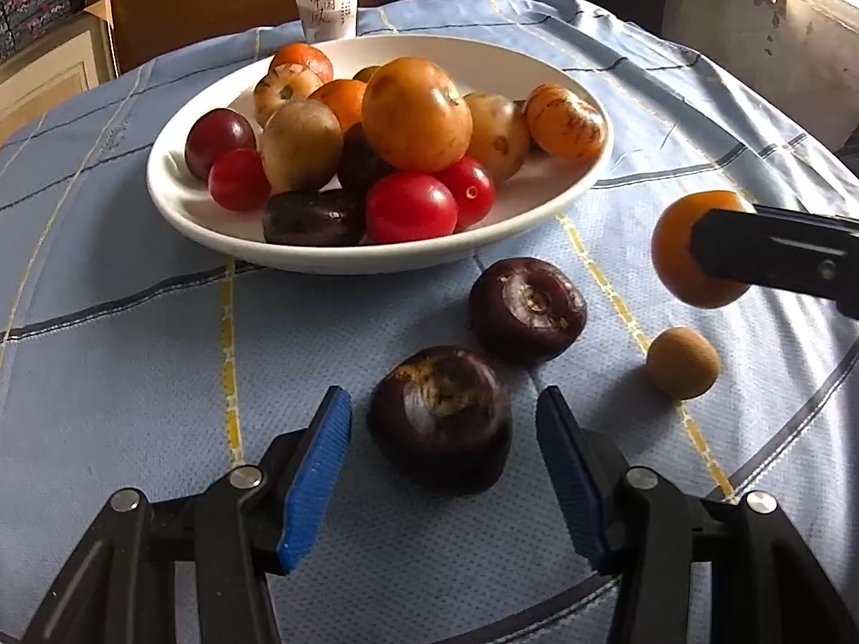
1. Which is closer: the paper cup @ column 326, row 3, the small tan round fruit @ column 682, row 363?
The small tan round fruit is nearer.
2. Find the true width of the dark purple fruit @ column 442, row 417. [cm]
Around 4.0 cm across.
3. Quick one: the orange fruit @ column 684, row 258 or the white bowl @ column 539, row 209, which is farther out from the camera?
The white bowl is farther.
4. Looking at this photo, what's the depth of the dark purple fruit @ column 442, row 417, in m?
Close to 0.117 m.
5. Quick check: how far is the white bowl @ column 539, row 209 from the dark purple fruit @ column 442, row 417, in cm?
~8.0 cm
